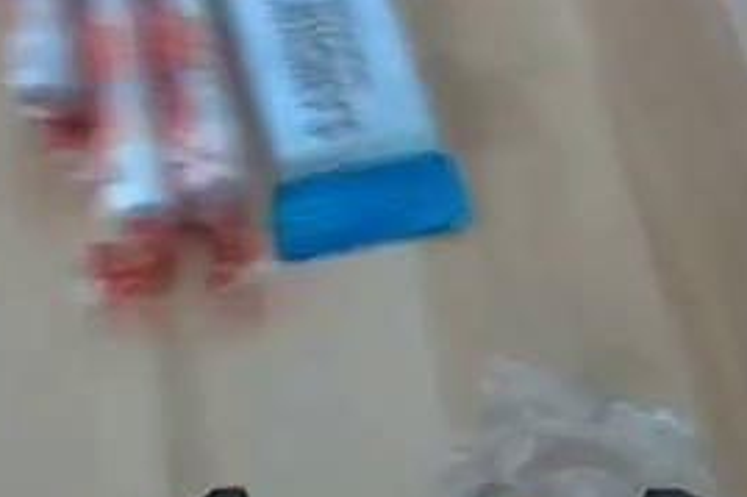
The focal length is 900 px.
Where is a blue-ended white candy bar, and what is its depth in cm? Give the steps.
Position in the image: (370, 190)
Edge pixels: (243, 65), (401, 23)
Apparent span = √((401 − 243)² + (65 − 23)²) = 163 px
Actual span ≈ 3.1 cm
Depth = focal length × actual span ÷ apparent span = 900 × 3.1 ÷ 163 = 17.1 cm
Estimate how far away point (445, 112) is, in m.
0.17
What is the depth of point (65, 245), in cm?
15.4
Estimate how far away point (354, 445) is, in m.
0.15
